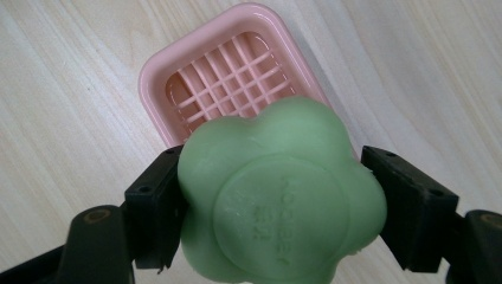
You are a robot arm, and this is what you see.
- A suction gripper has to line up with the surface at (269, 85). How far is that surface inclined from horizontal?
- 9°
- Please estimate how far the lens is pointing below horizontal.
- 85°
